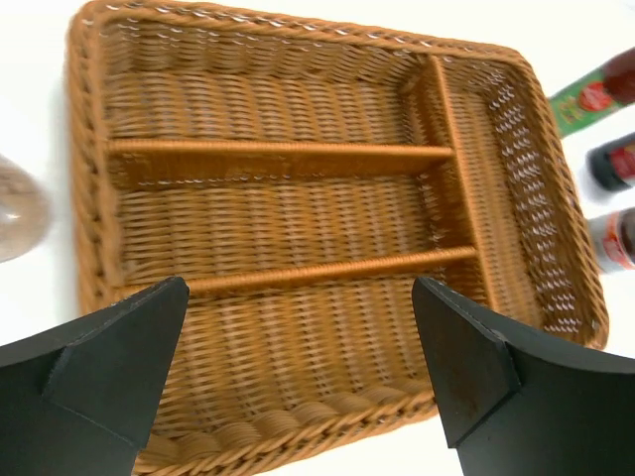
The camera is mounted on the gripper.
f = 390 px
Which is nearer to us in this shot, the brown wicker divided tray seen at (89, 149) or the spot at pixel (459, 413)? Answer: The spot at pixel (459, 413).
What distance separates the spot at pixel (392, 420) from the camera in millimetres? Answer: 242 mm.
Using depth, how far is the brown wicker divided tray seen at (89, 149) from the spot at pixel (392, 420) in millimetres? Answer: 241 mm.
